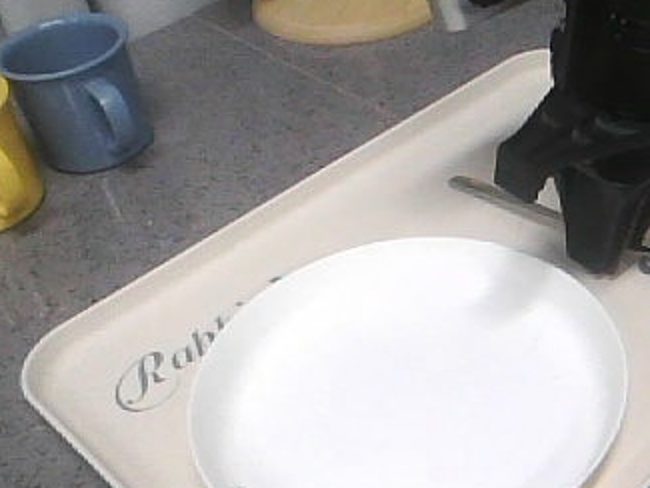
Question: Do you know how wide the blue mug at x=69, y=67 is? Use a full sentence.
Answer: The true width of the blue mug at x=69, y=67 is 64 mm.

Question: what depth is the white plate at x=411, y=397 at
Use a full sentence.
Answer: Seen from the camera, the white plate at x=411, y=397 lies at a depth of 426 mm.

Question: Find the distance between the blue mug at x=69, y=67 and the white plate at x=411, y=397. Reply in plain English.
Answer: Straight-line distance, the blue mug at x=69, y=67 to the white plate at x=411, y=397: 319 mm.

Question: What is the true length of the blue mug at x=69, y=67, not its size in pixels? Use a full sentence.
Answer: End to end, the blue mug at x=69, y=67 spans about 92 mm.

